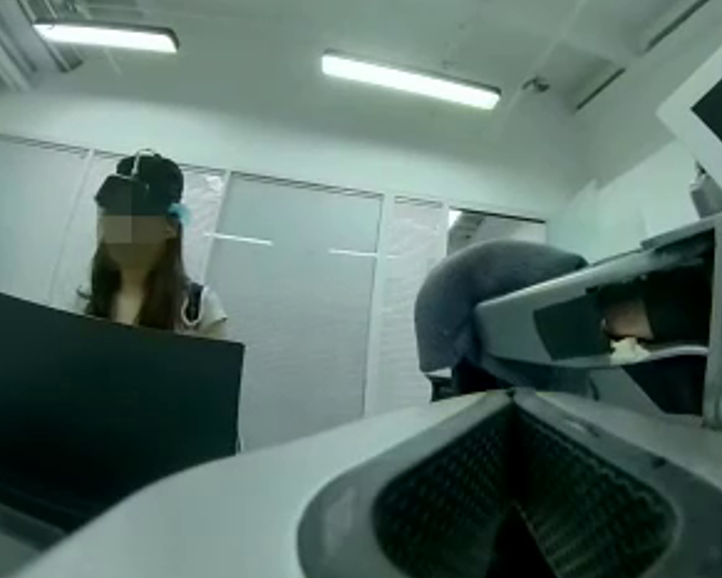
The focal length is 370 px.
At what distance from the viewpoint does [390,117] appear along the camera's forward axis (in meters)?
2.902

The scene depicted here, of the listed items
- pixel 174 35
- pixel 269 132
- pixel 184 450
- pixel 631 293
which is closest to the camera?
pixel 631 293

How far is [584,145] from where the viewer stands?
9.487 feet

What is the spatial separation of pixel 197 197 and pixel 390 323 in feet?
5.382

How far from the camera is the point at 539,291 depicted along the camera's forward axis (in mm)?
119

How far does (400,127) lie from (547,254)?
303.3 cm

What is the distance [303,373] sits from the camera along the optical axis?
8.530 feet

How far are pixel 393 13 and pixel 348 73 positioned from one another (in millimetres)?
839

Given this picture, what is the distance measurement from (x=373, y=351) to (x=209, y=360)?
218.2 centimetres

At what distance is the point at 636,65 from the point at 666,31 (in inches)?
15.10

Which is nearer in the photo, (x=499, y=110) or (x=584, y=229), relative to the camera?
(x=584, y=229)

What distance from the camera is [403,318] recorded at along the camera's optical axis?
266.0 cm

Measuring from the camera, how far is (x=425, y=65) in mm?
2912

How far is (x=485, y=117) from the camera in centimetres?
295.6

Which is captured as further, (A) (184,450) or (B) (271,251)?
(B) (271,251)

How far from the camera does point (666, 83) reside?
5.899 feet

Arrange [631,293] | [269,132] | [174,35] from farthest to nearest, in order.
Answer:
[269,132]
[174,35]
[631,293]

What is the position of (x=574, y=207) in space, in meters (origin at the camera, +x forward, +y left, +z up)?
(2.325, -1.499, 0.560)

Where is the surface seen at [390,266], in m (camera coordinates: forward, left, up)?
(2.719, -0.205, 0.156)

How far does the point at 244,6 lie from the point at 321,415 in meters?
3.091

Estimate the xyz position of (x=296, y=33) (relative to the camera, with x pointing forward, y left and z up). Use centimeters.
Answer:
(283.8, 68.3, 208.8)

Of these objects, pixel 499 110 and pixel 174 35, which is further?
pixel 499 110

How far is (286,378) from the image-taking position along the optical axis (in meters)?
2.596
